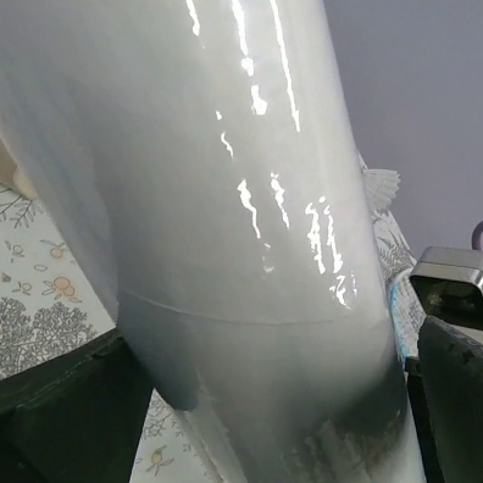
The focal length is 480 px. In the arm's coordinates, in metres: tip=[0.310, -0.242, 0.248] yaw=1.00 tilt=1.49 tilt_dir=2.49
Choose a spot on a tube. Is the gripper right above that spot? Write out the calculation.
Tube: at (242, 212)
Going straight down, the gripper lands at: (27, 448)
Error right in the picture: about -0.052 m, ignoring height (the point only appears right of the landing spot because of the viewpoint)
Error up in the picture: about -0.011 m, ignoring height (the point only appears above the landing spot because of the viewpoint)
Picture right, in the arm's axes = (cos(yaw), sin(yaw)) = (cos(1.00), sin(1.00)) = (0.540, 0.841)
Picture up, in the arm's axes = (-sin(yaw), cos(yaw)) = (-0.841, 0.540)
Move = error right * picture right + error up * picture up = -0.052 * (0.540, 0.841) + (-0.011) * (-0.841, 0.540) = (-0.019, -0.050) m
Target = tip + move = (0.310, -0.242) + (-0.019, -0.050) = (0.291, -0.292) m
Length of the move = sqrt((-0.019)^2 + (-0.050)^2) = 0.053 m
Lined up (within 0.02 m)? 0.053 >= 0.02, so no
